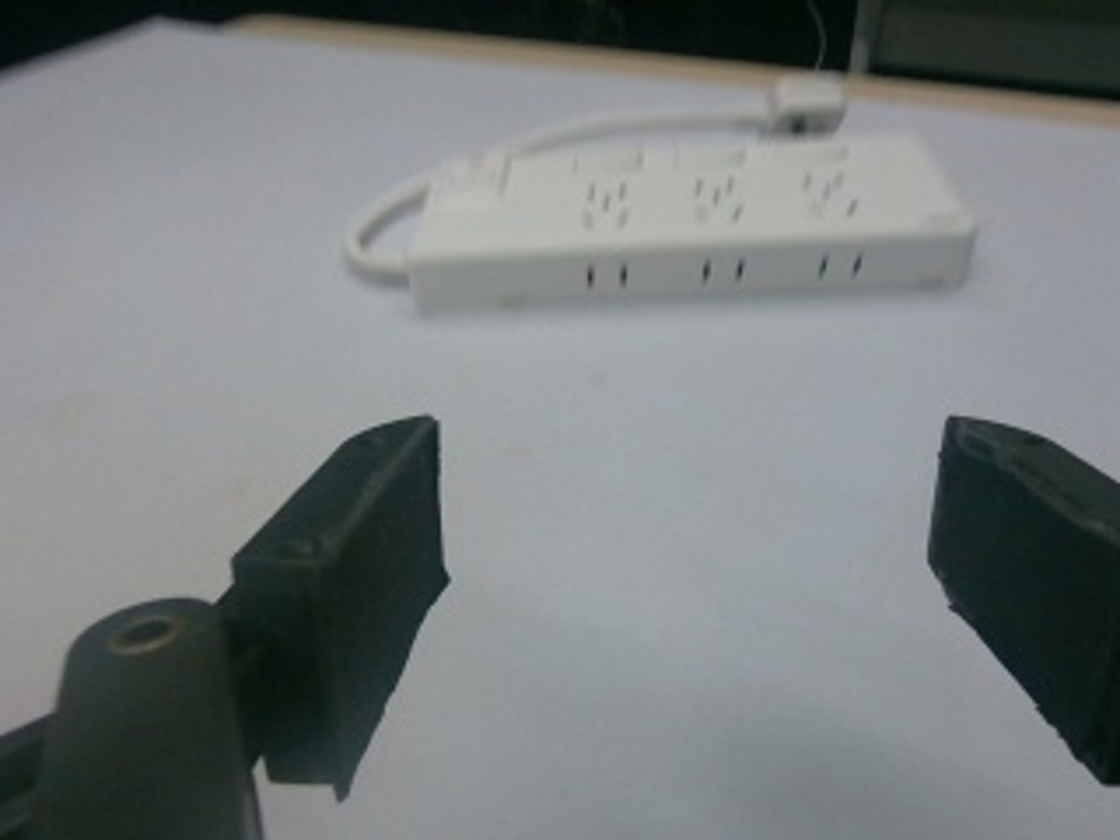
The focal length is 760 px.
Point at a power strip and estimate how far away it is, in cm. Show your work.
Location: (785, 215)
Opposite edges: (413, 235), (965, 208)
Size in the image = sqrt((965 - 413)^2 + (235 - 208)^2) = 553 px
Real size: about 21.1 cm
Depth = focal length * real size / size in the image = 760 * 21.1 / 553 = 29.0 cm
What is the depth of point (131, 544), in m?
0.222
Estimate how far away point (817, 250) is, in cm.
28.2
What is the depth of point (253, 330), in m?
0.299
